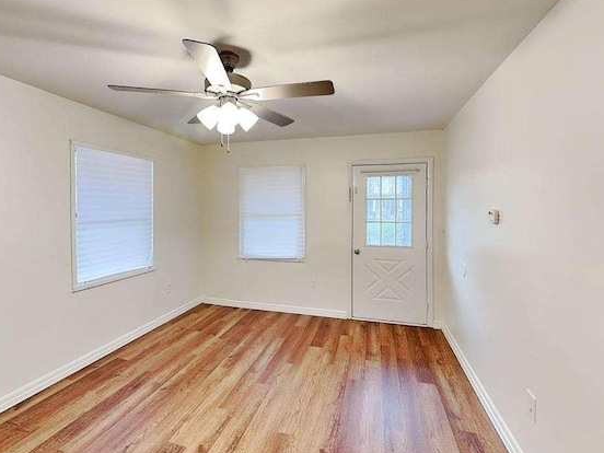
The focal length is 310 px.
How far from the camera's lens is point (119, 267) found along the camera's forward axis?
311 cm

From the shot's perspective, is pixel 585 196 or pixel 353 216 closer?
pixel 585 196

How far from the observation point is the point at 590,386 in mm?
1259

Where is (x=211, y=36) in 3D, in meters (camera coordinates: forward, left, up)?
(1.61, 0.48, 1.00)

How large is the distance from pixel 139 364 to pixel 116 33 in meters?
2.59

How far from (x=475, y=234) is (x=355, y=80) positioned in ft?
4.97

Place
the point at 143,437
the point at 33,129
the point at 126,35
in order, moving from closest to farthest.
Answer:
the point at 126,35
the point at 143,437
the point at 33,129

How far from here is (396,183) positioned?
153 inches

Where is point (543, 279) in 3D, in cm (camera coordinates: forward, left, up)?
(157, -114, -25)

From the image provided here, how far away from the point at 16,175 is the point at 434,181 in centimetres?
395

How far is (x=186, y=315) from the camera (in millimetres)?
4027

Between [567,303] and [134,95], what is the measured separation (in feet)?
9.78

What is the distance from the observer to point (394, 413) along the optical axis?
2.22m

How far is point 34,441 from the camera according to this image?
180 centimetres

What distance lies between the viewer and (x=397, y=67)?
204 cm

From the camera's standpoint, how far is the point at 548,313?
153cm

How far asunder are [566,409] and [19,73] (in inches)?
141

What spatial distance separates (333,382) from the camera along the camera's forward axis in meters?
2.58

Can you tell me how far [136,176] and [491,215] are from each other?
327 cm

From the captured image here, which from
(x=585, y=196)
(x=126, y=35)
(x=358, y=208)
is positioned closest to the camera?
(x=585, y=196)

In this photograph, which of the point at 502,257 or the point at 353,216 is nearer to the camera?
the point at 502,257

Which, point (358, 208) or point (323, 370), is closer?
point (323, 370)

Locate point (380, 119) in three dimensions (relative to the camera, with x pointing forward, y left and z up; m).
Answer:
(3.24, -0.79, 1.10)
